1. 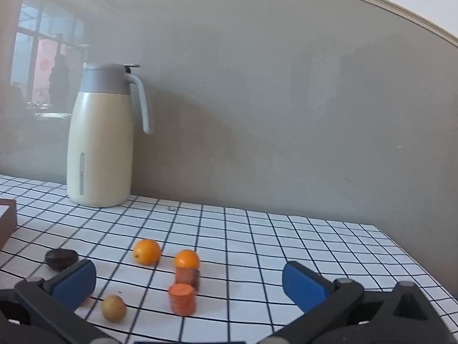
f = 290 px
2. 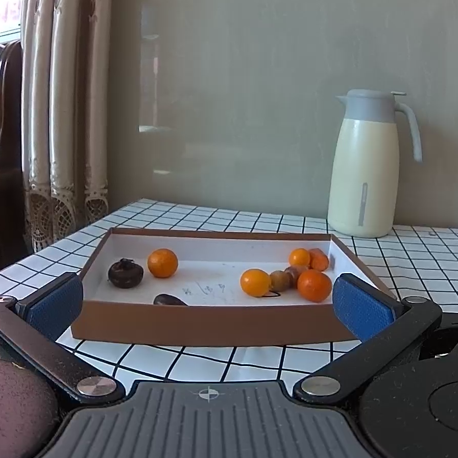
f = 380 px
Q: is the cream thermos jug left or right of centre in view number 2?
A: Right
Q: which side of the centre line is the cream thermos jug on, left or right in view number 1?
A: Left
